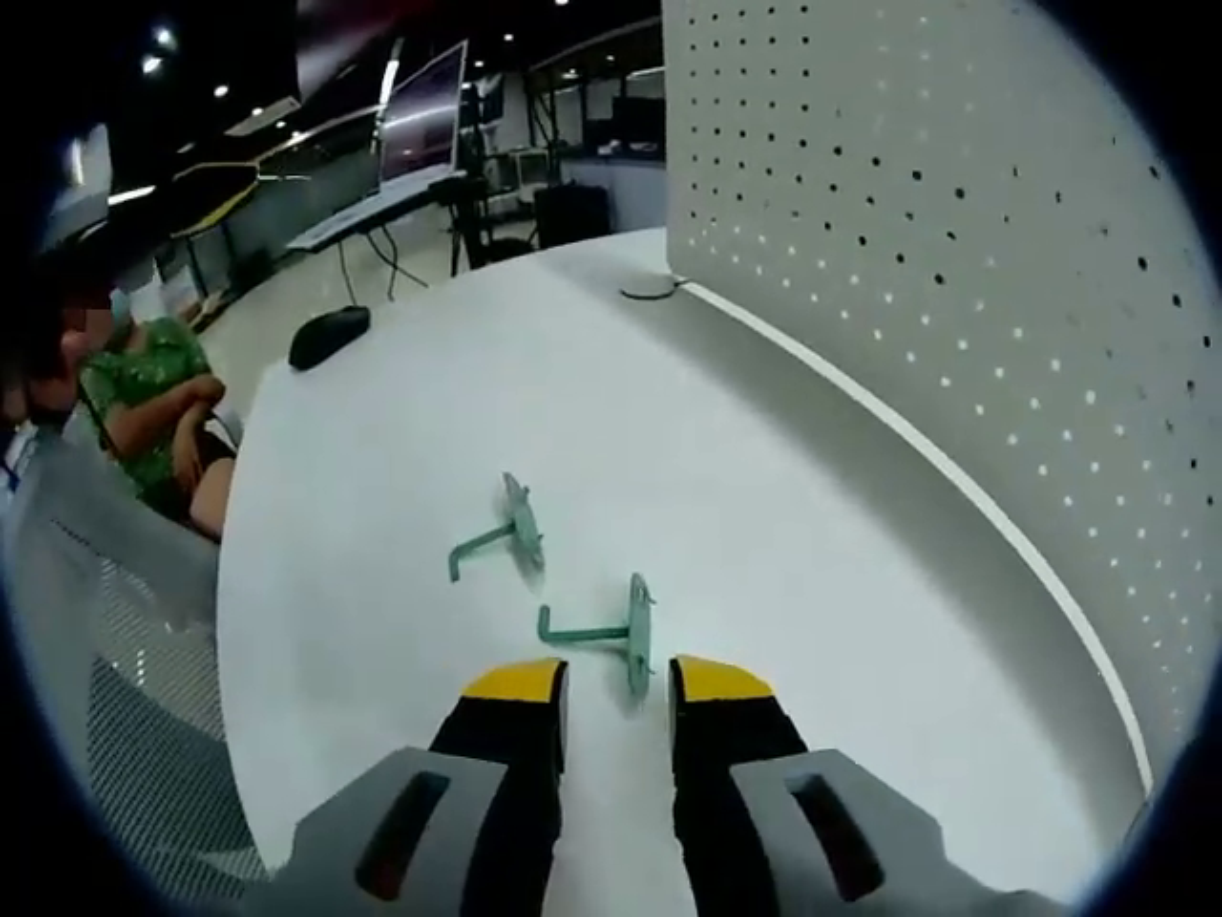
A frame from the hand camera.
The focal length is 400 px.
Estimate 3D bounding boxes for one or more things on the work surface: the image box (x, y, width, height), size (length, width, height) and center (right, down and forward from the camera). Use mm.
- green metal hook: [537, 573, 118, 128]; [48, 35, 17]; [-1, 59, 136] mm
- green metal hook: [449, 472, 95, 111]; [46, 39, 21]; [-52, 32, 161] mm

